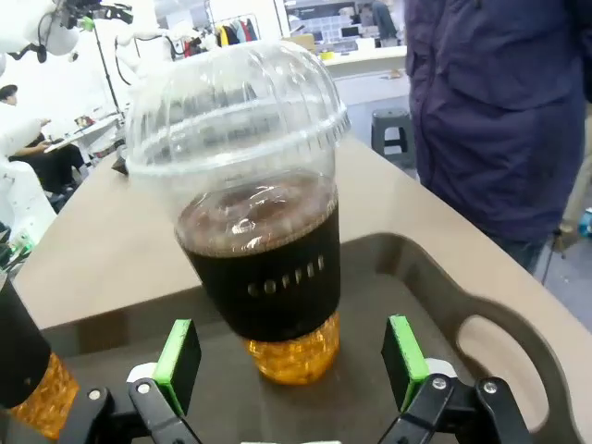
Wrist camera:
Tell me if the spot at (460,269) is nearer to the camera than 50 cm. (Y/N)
Y
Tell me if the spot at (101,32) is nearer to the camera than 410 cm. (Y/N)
Y
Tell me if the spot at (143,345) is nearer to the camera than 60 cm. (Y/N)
Y
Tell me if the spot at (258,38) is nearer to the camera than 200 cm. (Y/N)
N
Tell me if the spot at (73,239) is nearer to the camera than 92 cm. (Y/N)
Y
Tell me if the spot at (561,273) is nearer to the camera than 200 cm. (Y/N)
Y
